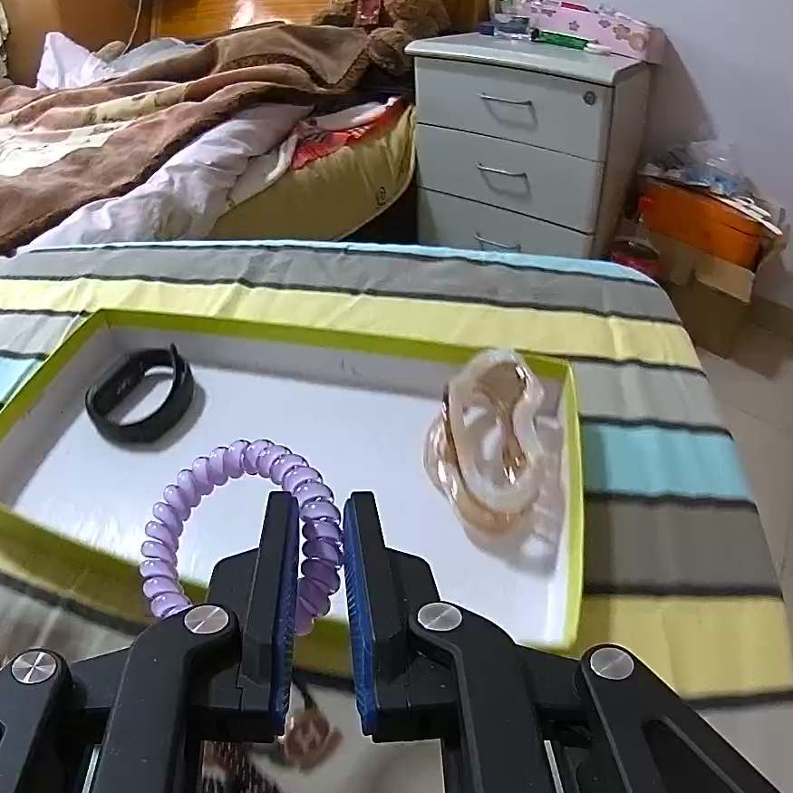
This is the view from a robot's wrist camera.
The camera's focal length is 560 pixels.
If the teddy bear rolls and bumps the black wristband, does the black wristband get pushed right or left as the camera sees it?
Left.

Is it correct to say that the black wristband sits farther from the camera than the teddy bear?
No.

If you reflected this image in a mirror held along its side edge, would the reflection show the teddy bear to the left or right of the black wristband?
Left.

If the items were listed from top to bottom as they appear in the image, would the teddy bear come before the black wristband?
Yes.

